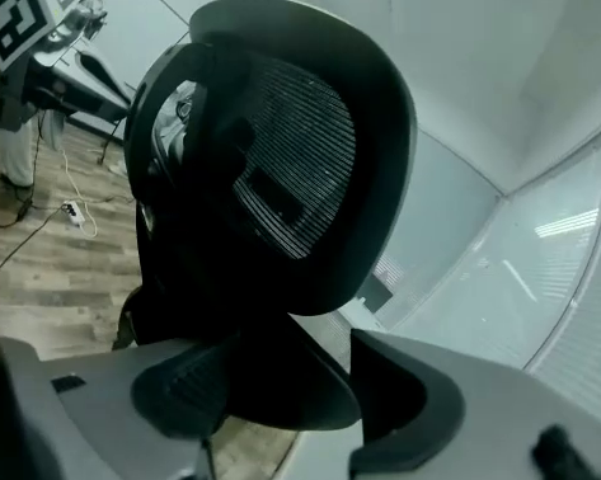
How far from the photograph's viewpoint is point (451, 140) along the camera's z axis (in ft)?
4.983

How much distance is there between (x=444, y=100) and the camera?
1.549 m

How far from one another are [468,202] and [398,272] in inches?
36.86

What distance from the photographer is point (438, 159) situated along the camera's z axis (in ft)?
5.111

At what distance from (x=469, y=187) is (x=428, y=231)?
620mm

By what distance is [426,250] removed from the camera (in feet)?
5.001

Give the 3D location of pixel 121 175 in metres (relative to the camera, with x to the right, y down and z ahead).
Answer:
(-1.983, -0.706, 1.583)

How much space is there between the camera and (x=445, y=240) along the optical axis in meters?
1.478

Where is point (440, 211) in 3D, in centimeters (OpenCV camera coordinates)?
(126.2, -25.1, 151.7)

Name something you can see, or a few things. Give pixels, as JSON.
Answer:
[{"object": "chair", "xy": [289, 153]}]

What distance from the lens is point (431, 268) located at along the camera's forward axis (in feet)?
4.899

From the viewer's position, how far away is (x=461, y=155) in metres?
1.479

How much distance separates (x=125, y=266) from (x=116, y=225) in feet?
1.423

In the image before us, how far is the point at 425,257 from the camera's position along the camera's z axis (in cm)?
152.2
